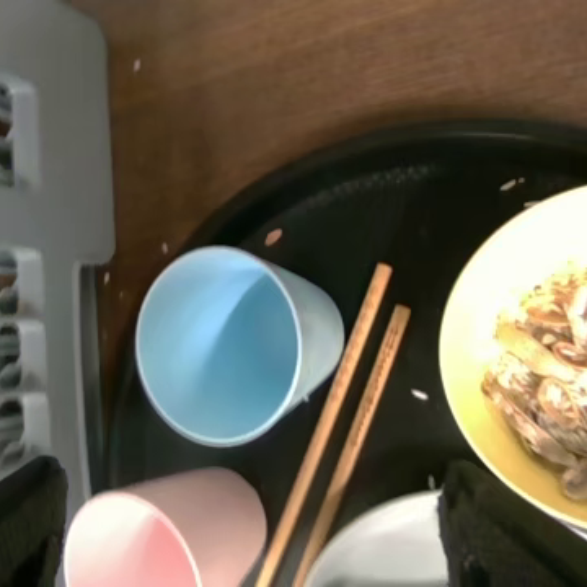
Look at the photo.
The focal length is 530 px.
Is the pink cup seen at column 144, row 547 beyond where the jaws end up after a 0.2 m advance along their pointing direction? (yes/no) No
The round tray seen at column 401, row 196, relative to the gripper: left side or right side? Right
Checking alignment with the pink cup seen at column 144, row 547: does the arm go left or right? Left
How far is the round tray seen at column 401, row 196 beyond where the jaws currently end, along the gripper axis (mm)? 183 mm
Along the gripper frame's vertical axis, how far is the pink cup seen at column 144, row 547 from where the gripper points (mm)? 159 mm down
